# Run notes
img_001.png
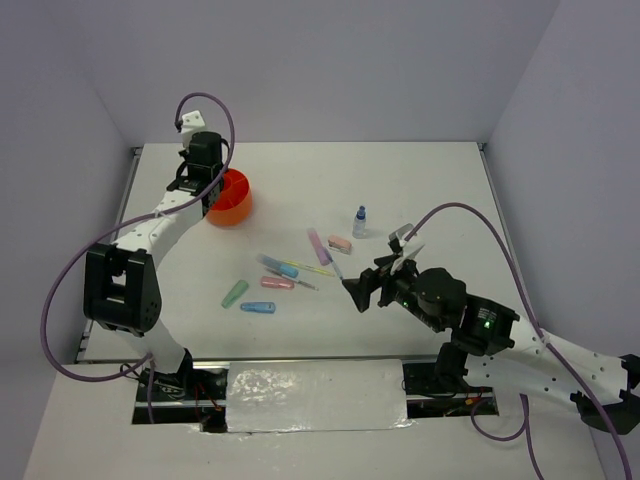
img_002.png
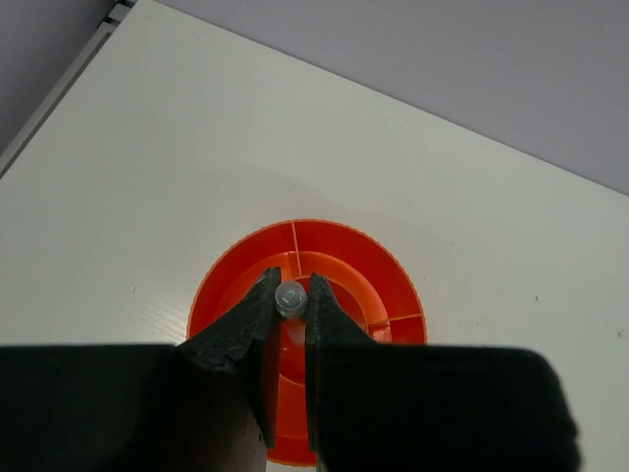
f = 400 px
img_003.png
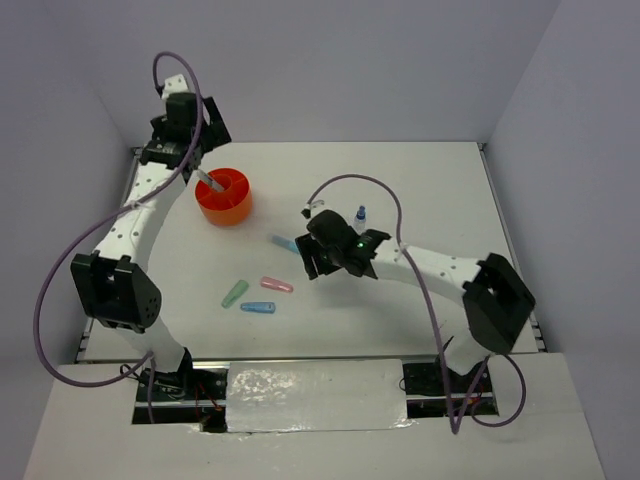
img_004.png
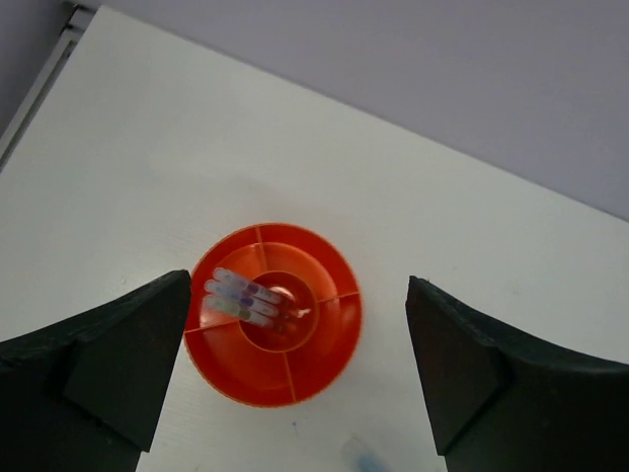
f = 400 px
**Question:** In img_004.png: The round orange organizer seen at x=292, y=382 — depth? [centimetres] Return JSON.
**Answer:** {"answer_cm": 33.5}

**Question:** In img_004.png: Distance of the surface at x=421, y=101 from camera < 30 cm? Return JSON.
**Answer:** {"answer": false}

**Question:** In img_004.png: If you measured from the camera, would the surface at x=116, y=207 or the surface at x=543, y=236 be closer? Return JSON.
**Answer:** {"answer": "surface at x=116, y=207"}

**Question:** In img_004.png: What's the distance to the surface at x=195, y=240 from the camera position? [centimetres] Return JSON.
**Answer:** {"answer_cm": 41.9}

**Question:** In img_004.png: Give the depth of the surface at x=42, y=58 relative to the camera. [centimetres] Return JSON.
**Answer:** {"answer_cm": 45.4}

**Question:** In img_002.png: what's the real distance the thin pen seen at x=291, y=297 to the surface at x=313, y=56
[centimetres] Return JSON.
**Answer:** {"answer_cm": 35.9}

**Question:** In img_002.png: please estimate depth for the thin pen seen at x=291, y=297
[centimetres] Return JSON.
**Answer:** {"answer_cm": 11.9}

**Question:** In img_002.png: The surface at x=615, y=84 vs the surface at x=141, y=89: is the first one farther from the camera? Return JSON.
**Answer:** {"answer": false}

